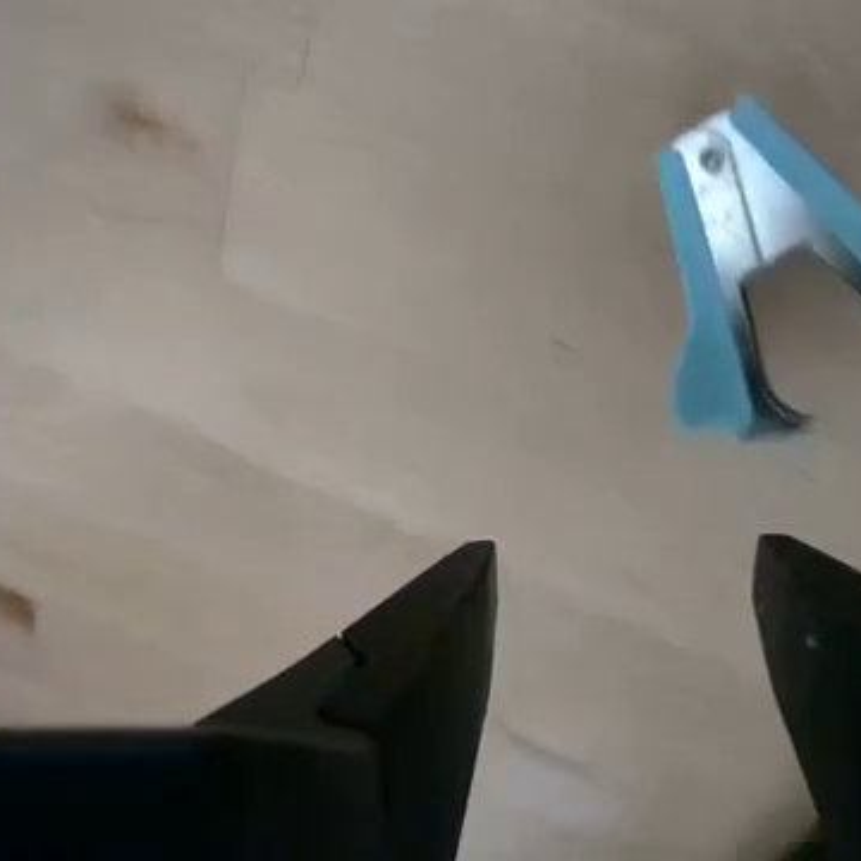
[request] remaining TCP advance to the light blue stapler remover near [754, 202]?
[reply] Approximately 0.034 m.
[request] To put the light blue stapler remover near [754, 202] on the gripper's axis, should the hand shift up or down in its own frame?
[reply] You'd move up.
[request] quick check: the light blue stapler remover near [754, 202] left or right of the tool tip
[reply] The answer is right.
